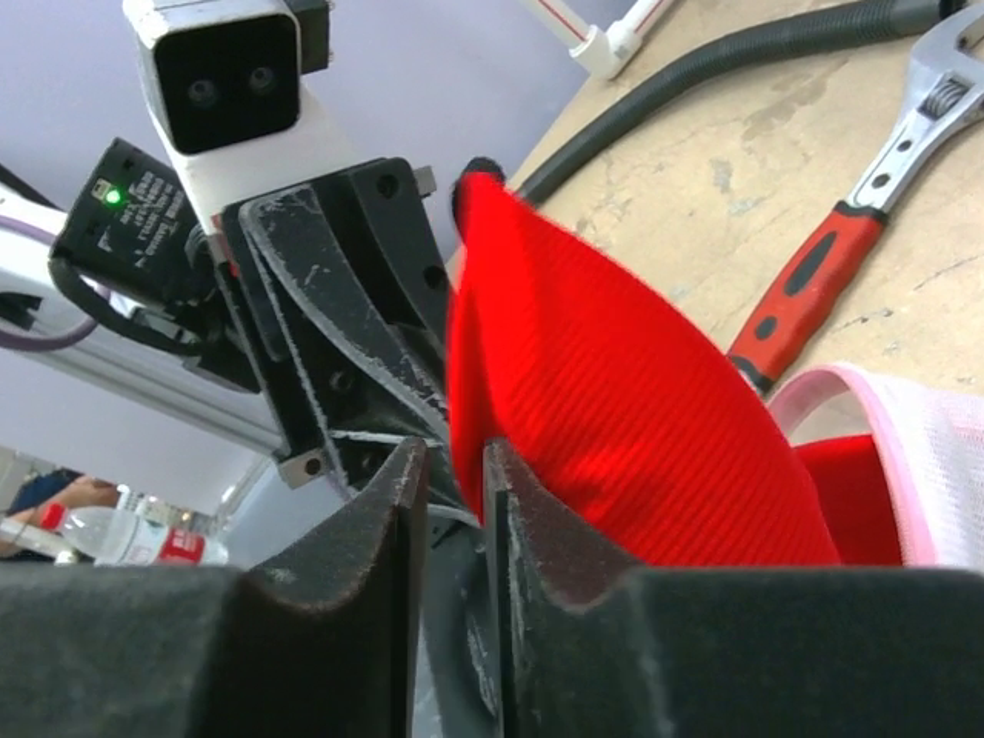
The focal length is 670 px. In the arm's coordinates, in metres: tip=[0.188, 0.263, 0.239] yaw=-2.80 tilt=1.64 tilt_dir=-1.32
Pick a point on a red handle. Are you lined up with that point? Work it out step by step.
Red handle: at (791, 314)
Spot straight below the gripper: (921, 680)
Error right in the image ≈ 0.026 m, after correcting for the viewing angle (in raw pixels, the point is left of the landing spot)
Error up in the image ≈ 0.175 m
Image right, in the arm's axes = (cos(yaw), sin(yaw)) = (cos(-2.80), sin(-2.80)) = (-0.942, -0.335)
Image up, in the arm's axes = (-sin(yaw), cos(yaw)) = (0.335, -0.942)
Move = error right × image right + error up × image up = 0.026 × (-0.942, -0.335) + 0.175 × (0.335, -0.942) = (0.034, -0.174) m
Goal = tip + move = (0.188, 0.263) + (0.034, -0.174) = (0.222, 0.089) m
Length of the move = √(0.034² + (-0.174)²) = 0.177 m
Lined up (within 0.02 m)? 0.177 ≥ 0.02, so no
